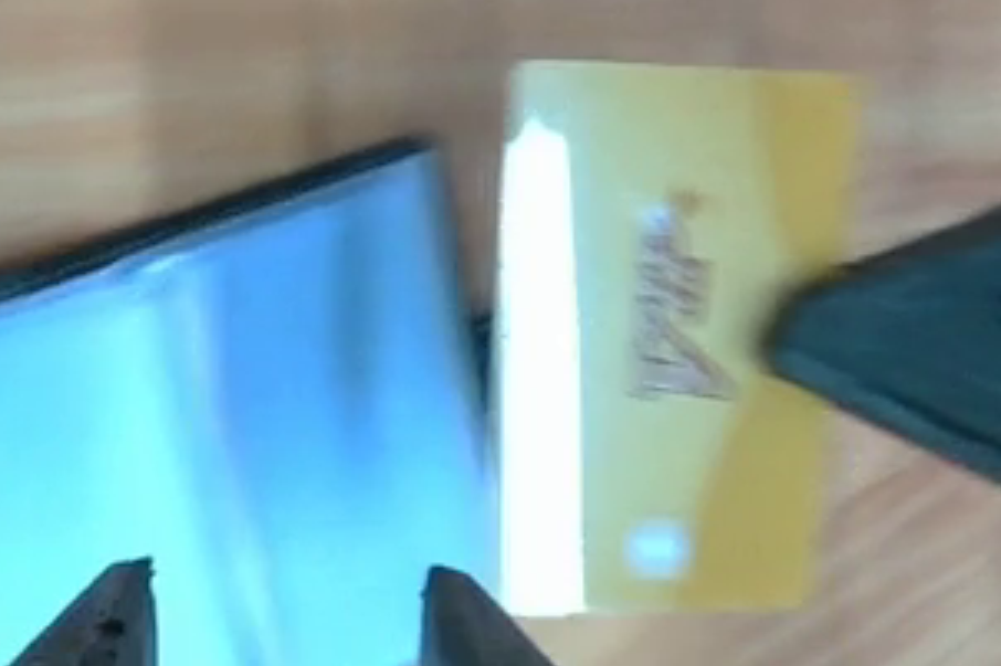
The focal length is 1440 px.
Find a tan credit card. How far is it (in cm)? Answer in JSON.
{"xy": [677, 164], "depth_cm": 21.3}
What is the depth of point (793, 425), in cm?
22.3
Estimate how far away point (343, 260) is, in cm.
27.2
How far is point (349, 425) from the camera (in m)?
0.28
